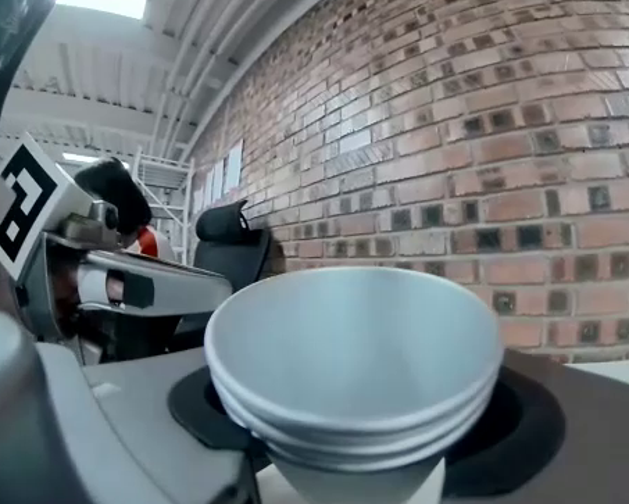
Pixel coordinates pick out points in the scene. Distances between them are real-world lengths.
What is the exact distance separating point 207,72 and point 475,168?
2.170 m

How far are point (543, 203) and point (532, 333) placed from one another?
232 millimetres

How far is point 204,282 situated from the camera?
0.136 m

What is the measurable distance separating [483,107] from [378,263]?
0.415 m

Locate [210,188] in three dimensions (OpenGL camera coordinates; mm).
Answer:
(-793, 460, -1509)

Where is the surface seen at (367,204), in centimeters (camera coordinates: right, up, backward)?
(12.8, 11.7, -49.6)

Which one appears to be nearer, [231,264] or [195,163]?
[231,264]

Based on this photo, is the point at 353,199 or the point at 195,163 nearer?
the point at 353,199

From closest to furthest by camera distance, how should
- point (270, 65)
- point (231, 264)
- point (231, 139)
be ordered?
point (231, 264), point (270, 65), point (231, 139)

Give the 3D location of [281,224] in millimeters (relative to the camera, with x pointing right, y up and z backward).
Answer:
(-124, 101, -776)

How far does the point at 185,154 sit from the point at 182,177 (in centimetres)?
84.2

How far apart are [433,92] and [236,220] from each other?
729mm

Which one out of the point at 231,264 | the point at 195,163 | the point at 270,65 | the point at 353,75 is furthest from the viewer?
the point at 195,163

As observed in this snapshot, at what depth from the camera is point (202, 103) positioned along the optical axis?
200.9cm

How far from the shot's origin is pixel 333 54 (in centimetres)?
58.9

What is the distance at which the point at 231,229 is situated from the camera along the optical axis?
0.791m

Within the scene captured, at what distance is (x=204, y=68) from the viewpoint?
1385mm

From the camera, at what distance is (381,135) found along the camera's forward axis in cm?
45.9

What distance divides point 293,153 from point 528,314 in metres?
0.816

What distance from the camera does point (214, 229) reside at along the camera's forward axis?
84.5cm

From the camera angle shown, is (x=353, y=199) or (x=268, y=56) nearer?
(x=353, y=199)

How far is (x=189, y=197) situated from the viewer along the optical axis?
2.051 meters

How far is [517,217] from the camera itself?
252 millimetres
